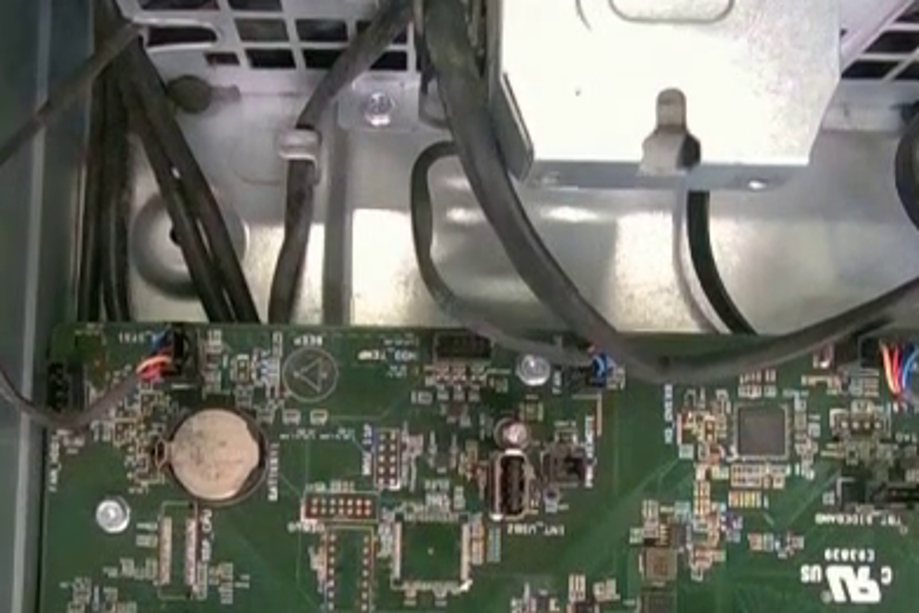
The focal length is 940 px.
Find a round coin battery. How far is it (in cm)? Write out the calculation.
Pixel: (215, 452)
Edges: (182, 421), (248, 488)
Span in pixels = sqrt((248 - 182)^2 + (488 - 421)^2) = 94 px
Physical span: about 2.1 cm
Distance = focal length * physical span / span in pixels = 940 * 2.1 / 94 = 21.0 cm
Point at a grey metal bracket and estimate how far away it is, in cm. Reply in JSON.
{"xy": [661, 10], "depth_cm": 13.2}
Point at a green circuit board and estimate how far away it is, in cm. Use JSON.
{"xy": [414, 555], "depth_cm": 21.0}
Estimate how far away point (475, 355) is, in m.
0.21
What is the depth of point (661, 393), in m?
0.21
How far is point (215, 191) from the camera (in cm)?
23.3
